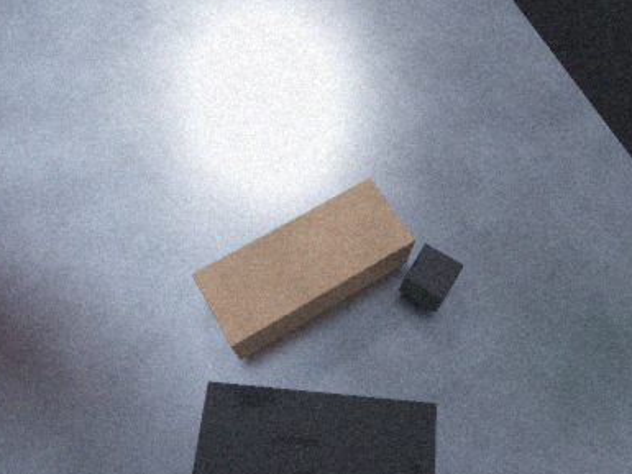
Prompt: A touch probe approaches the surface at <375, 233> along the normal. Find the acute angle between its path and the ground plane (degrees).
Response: 90 degrees

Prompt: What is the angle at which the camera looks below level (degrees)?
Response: 68 degrees

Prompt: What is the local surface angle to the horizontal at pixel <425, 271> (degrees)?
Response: 0 degrees

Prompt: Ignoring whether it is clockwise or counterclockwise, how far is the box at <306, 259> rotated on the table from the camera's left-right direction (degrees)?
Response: 31 degrees

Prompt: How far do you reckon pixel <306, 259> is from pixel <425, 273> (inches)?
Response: 3.8 inches

